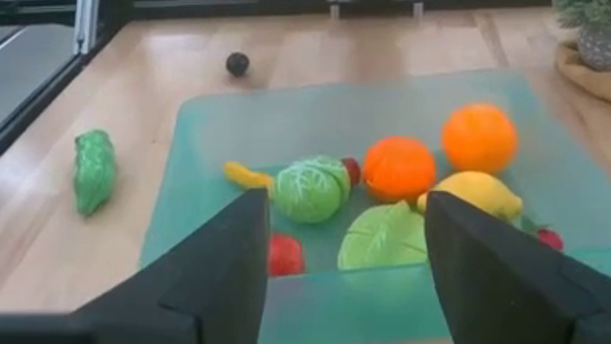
(1) the spot at column 11, row 39 further than 1000 mm from cam
Solution: yes
(2) From the viewpoint of this shot, is the spot at column 349, row 283 under 400 mm away?
Solution: yes
(3) Tell me which of the spot at column 461, row 191 and the spot at column 419, row 280 is more distant from the lens. Tell me briefly.
Solution: Farther: the spot at column 461, row 191
